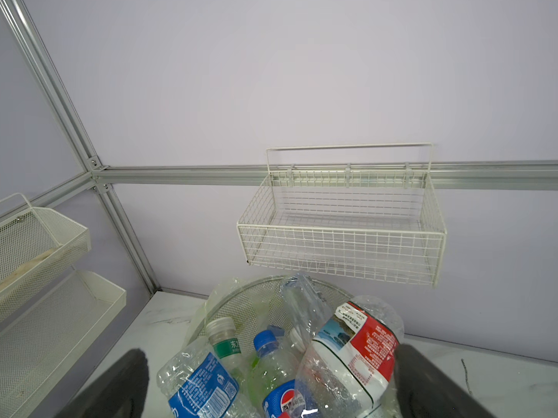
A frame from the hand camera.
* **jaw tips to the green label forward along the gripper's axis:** 17 centimeters
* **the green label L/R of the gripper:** Left
